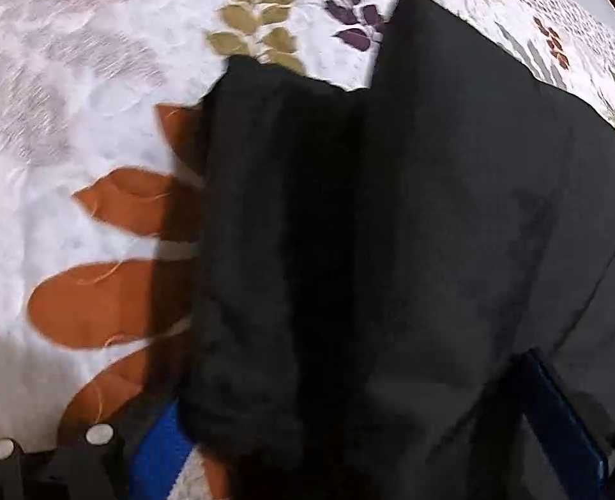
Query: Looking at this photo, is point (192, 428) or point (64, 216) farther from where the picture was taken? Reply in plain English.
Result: Point (64, 216) is the more distant one.
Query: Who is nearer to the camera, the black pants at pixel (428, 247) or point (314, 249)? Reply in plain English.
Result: Going with the black pants at pixel (428, 247).
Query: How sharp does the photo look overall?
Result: The photo looks somewhat soft, with fine details slightly blurred.
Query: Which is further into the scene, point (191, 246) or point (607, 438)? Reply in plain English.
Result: The more distant is point (191, 246).
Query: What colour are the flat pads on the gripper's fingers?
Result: Blue
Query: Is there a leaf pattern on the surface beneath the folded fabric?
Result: Yes, the surface beneath the folded fabric has a leaf pattern.
